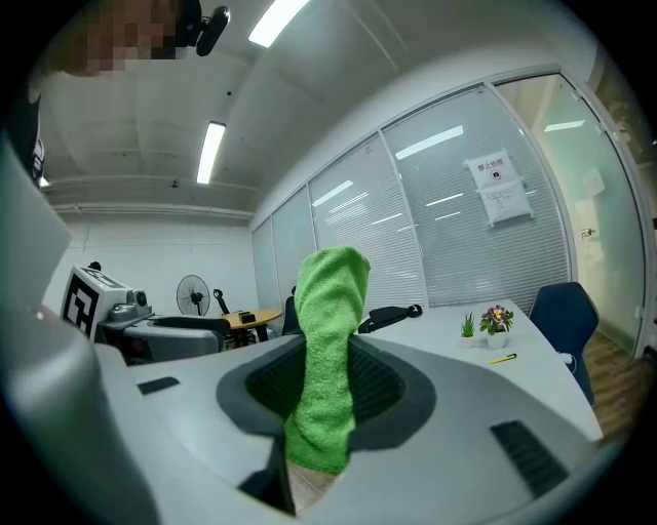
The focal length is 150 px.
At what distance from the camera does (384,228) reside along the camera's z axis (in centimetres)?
123.6

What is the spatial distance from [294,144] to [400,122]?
1.76 m

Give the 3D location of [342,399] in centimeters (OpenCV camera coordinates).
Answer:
(1.0, 9.9, 8.7)

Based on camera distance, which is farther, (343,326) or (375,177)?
(375,177)

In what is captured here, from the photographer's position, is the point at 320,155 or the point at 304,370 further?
the point at 320,155

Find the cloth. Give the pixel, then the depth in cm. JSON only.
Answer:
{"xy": [329, 359], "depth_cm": 9.2}

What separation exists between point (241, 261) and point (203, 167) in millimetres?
2109

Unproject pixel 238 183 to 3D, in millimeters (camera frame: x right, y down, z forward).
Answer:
(-2083, -1789, 3098)

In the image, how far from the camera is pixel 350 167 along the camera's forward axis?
1.45 m

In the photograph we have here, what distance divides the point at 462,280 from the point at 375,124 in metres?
1.57

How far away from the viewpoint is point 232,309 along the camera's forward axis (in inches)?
114.08

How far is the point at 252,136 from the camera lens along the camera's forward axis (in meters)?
2.11

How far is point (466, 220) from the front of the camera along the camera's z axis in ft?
2.66

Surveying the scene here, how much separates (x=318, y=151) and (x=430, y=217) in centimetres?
159.5

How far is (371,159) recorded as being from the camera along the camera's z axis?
1277 millimetres

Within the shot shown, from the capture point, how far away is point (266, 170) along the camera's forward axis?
284.0 cm

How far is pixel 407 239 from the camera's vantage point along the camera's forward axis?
1111 mm

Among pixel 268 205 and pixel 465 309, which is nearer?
pixel 465 309
